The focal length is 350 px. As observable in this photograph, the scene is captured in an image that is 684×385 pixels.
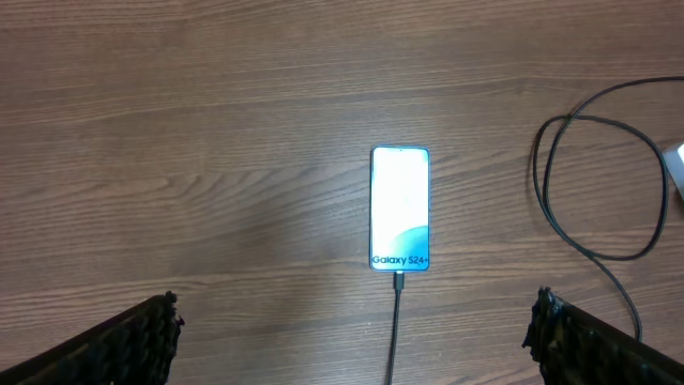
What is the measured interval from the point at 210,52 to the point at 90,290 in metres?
0.331

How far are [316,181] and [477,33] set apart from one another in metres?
0.308

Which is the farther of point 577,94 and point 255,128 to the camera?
point 577,94

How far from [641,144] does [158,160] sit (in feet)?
2.154

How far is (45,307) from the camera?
410mm

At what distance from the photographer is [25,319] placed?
408mm

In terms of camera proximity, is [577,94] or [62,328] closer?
[62,328]

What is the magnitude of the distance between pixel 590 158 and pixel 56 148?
2.304 feet

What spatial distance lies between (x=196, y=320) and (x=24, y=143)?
30.6 cm

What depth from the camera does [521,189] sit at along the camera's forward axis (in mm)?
466

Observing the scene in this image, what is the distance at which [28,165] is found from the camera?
426mm

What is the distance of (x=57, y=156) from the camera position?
42.9cm

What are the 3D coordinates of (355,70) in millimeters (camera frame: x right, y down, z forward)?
(19, -165, 467)

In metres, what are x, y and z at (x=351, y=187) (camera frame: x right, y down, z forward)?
(0.012, -0.006, 0.450)

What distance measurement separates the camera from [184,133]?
17.44 inches

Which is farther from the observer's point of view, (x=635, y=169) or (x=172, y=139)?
(x=635, y=169)

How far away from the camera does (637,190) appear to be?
0.478 metres

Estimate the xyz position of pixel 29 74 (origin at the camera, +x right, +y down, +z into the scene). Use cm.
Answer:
(-39.4, -14.9, 43.7)

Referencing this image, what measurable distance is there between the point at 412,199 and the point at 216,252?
10.02 inches

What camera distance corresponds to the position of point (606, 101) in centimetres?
48.8

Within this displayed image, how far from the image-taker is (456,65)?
1.568 ft
